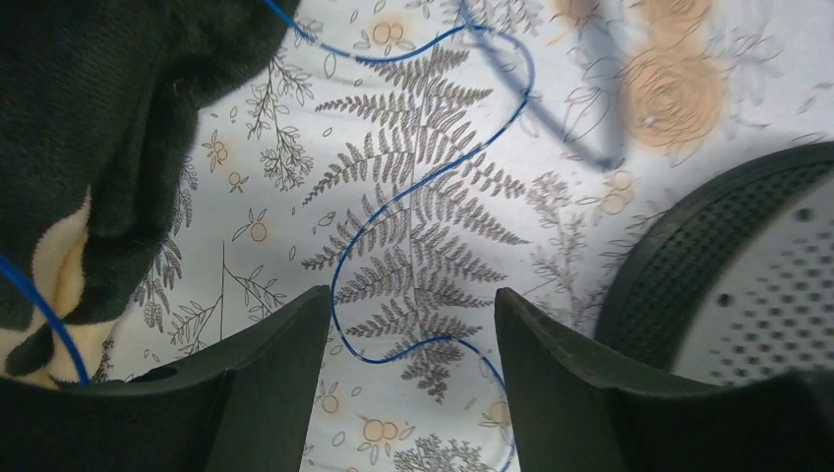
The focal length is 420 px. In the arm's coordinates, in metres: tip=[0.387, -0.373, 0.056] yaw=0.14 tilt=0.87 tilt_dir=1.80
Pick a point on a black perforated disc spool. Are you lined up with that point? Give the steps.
Black perforated disc spool: pixel (710, 226)
Going straight down, the gripper lands at: (424, 281)
Error right in the picture ≈ 0.100 m
Error up in the picture ≈ 0.022 m
Picture right, in the arm's axes = (cos(yaw), sin(yaw)) = (cos(0.14), sin(0.14)) = (0.990, 0.140)
Picture up, in the arm's axes = (-sin(yaw), cos(yaw)) = (-0.140, 0.990)
Move = error right · picture right + error up · picture up = 0.100 · (0.990, 0.140) + 0.022 · (-0.140, 0.990) = (0.096, 0.036) m
New position = tip + move = (0.387, -0.373) + (0.096, 0.036) = (0.483, -0.337) m
Length of the move = √(0.096² + 0.036²) = 0.103 m
Lined up (within 0.02 m)? 0.103 ≥ 0.02, so no
